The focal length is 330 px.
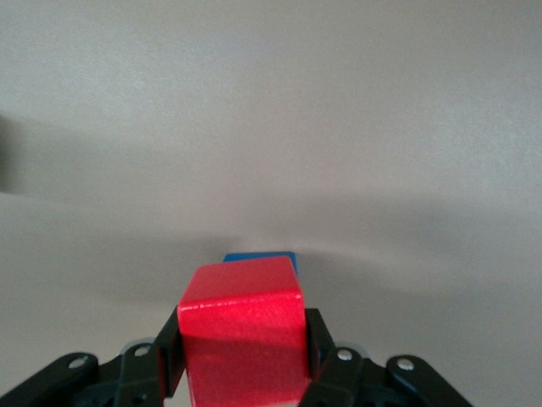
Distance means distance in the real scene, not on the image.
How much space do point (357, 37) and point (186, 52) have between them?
109 millimetres

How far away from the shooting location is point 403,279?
0.230 meters

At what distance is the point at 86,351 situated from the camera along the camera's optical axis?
245mm

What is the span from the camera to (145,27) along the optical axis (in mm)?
207

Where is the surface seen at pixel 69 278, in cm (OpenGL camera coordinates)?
(-14.7, -5.3, -23.6)

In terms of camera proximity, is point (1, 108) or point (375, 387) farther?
point (1, 108)

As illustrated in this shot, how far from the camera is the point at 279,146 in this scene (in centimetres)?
21.7

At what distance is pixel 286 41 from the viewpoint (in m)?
0.207

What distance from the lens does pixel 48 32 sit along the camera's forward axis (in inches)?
8.24

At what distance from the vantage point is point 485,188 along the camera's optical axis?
0.219m

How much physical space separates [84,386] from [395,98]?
0.710ft

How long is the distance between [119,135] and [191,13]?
91 mm

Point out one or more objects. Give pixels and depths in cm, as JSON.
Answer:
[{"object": "red block", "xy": [243, 327], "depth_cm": 13.4}]

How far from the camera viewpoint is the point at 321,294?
0.234 m

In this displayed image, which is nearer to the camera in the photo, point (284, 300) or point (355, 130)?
point (284, 300)

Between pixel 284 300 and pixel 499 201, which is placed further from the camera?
pixel 499 201

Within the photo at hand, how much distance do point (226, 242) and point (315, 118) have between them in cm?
10.3

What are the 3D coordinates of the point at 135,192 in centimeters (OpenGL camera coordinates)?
(-9.4, 0.8, -22.4)
